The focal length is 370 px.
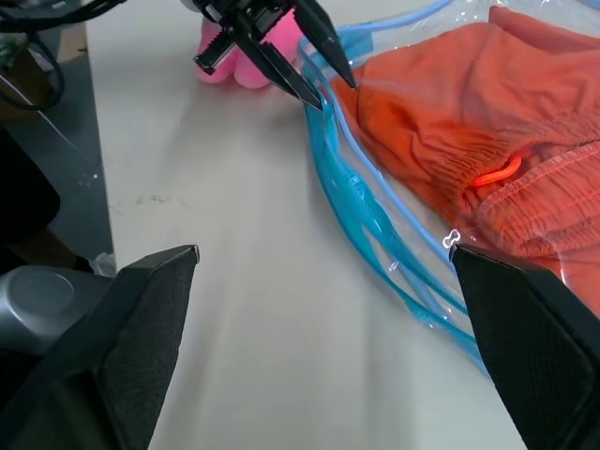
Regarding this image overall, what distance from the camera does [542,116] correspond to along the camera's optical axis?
0.720 ft

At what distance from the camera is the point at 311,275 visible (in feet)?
0.697

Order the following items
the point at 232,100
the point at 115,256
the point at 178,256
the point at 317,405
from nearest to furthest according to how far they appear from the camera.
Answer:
the point at 178,256
the point at 317,405
the point at 115,256
the point at 232,100

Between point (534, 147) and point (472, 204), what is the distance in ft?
0.170

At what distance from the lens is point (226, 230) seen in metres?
0.242

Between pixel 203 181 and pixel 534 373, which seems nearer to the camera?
pixel 534 373

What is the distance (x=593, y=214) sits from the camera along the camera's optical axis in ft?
0.582

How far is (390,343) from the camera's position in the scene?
0.603 feet

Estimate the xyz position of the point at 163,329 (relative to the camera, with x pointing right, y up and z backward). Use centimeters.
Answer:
(-2.7, -2.2, -7.7)

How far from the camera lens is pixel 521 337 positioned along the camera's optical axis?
7.1 cm

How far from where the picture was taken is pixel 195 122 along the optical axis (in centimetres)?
31.2

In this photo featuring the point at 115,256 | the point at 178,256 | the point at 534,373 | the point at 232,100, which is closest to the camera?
the point at 534,373

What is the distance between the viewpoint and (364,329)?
0.190m

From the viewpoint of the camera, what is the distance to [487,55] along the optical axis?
0.261m

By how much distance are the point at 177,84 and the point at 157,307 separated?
0.321 meters

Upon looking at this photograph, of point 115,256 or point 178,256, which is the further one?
point 115,256

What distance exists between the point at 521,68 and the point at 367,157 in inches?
4.81

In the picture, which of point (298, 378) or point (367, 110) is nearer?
point (298, 378)

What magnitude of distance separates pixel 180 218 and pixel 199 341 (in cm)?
9.0

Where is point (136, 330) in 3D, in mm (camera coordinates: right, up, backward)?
(-27, -19, -64)

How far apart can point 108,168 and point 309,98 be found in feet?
0.558

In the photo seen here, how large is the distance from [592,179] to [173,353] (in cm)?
21.3

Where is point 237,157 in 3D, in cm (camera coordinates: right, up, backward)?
(-4.2, 5.0, -27.9)
